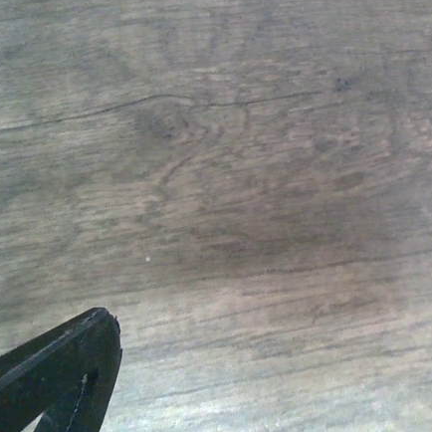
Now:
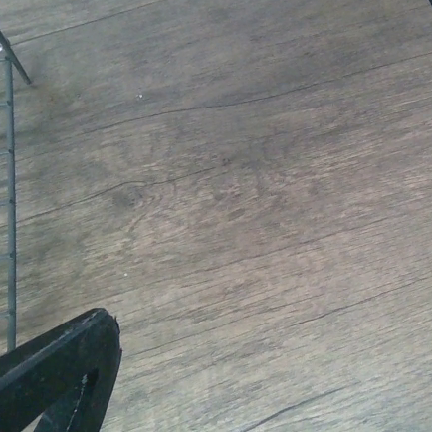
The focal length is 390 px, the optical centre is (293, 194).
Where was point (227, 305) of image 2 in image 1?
[317, 335]
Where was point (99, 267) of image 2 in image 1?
[101, 239]
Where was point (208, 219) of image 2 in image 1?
[300, 183]
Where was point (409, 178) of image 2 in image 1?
out of view
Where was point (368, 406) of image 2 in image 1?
out of view
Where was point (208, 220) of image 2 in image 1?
[300, 184]
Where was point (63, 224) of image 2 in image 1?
[43, 154]
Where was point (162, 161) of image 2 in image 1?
[229, 66]
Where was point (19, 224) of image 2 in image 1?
out of view
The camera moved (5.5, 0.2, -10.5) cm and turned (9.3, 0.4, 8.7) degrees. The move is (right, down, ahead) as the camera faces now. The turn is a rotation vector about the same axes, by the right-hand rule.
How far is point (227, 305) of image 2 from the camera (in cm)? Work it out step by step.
In image 1: (317, 335)
Lens distortion: small
With the camera's turn undone = (317, 335) rotated by (-9.3, -0.4, -8.7) degrees = (344, 406)
Parallax in x = 344 - 227 = 117 px
Pixels from centre = 344 - 293 = 51 px
Depth = (focal length * move right - pixels from centre * move ahead) / parallax = (390 * 5.5 - 51 * (-10.5)) / 117 = (2145 - (-535.5)) / 117 = 2680.5 / 117 = 22.9 cm
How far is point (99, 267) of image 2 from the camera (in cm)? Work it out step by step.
In image 1: (101, 239)
Lens distortion: small
With the camera's turn undone = (101, 239) rotated by (-9.3, -0.4, -8.7) degrees = (104, 336)
Parallax in y = 336 - 267 = 69 px
Pixels from centre = 336 - 194 = 142 px
Depth = (focal length * move down - pixels from centre * move ahead) / parallax = (390 * 0.2 - 142 * (-10.5)) / 69 = (78 - (-1491)) / 69 = 1569 / 69 = 22.7 cm
